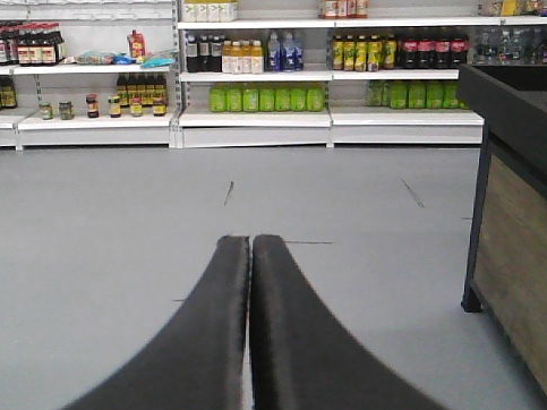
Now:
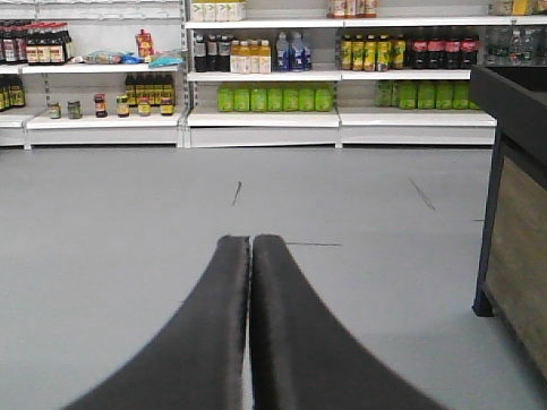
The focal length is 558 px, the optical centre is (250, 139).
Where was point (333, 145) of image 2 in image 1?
[325, 145]
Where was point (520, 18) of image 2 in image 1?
[509, 18]
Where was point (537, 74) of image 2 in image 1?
[525, 73]
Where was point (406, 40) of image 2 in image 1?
[396, 40]
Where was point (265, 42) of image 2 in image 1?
[257, 42]
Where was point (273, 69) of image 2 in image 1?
[265, 69]
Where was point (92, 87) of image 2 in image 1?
[84, 88]
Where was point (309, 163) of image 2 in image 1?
[301, 163]
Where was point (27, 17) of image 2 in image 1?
[19, 18]
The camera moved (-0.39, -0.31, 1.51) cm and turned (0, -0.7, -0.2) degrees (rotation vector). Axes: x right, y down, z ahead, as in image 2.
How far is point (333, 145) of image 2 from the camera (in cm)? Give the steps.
Same point in image 1: (325, 145)
Lens distortion: small
Without the rotation = (325, 145) rotated by (0, 0.7, 0.2) degrees = (332, 145)
Disparity in x = 332 - 333 = -1 px, too small to triangulate
Depth by eye ~ 323.4 cm
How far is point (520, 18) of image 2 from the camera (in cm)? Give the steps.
Same point in image 1: (509, 18)
Lens distortion: small
Without the rotation = (509, 18) rotated by (0, 0.7, 0.2) degrees = (518, 18)
Disparity in x = 518 - 520 = -2 px, too small to triangulate
Depth by eye ~ 303.9 cm
